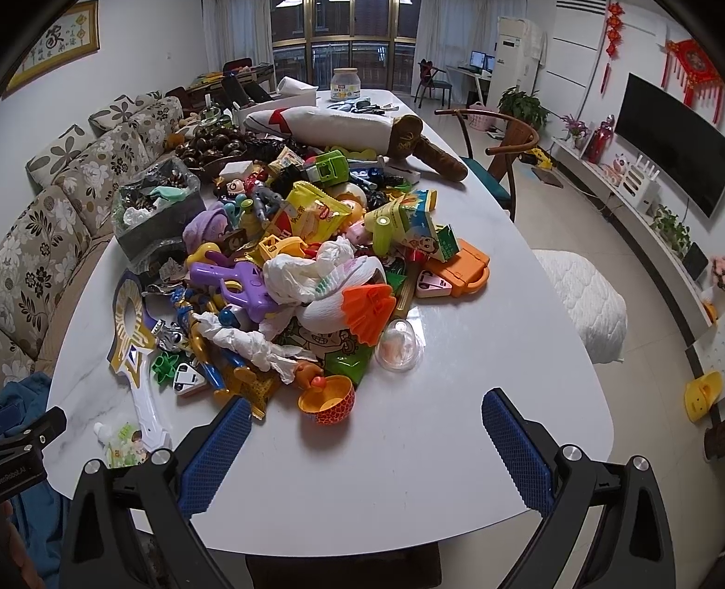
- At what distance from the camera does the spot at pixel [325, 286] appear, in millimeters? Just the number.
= 251
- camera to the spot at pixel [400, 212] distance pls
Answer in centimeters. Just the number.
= 29.8
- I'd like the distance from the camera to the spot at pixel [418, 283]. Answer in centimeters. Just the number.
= 32.1
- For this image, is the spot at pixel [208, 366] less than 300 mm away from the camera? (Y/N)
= Y
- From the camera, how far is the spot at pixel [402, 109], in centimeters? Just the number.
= 87.2
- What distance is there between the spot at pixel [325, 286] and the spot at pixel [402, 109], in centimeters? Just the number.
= 92.9
